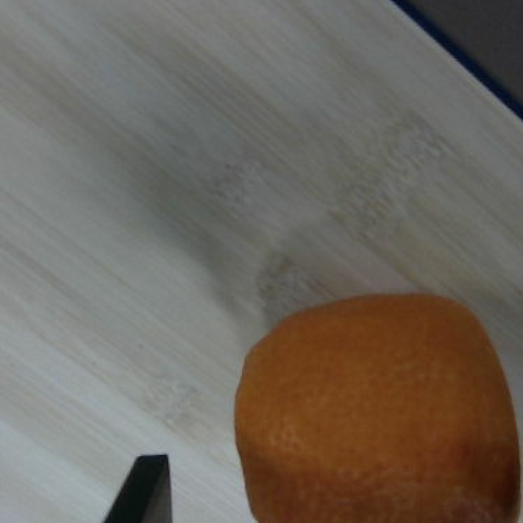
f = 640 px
**Pretend the robot grabs the orange at (x=376, y=426) and brings it to the bamboo cutting board at (x=146, y=131). Does the gripper carry it left or right in the frame?
[1] right [2] left**
2

**The orange at (x=376, y=426) doesn't move. Which direction in the frame, up or down, does the bamboo cutting board at (x=146, y=131) have to travel to reach it?
[1] down [2] up**
1

